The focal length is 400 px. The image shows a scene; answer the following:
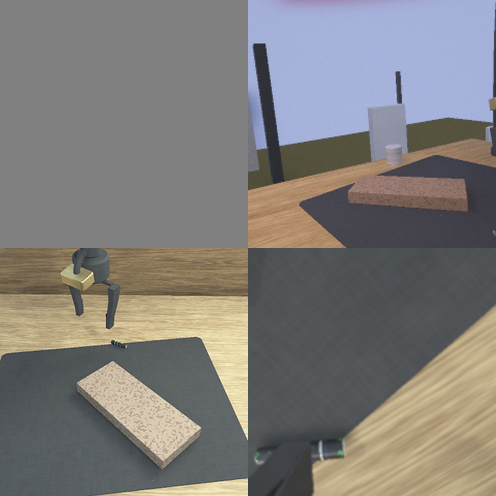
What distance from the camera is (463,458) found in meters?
0.22

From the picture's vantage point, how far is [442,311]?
0.20 meters

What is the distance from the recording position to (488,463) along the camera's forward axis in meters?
0.22

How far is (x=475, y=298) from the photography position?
0.20m

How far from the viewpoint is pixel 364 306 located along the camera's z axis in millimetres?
201

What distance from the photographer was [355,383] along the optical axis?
0.21 meters

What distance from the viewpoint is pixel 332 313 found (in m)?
0.20

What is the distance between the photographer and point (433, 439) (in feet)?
0.71
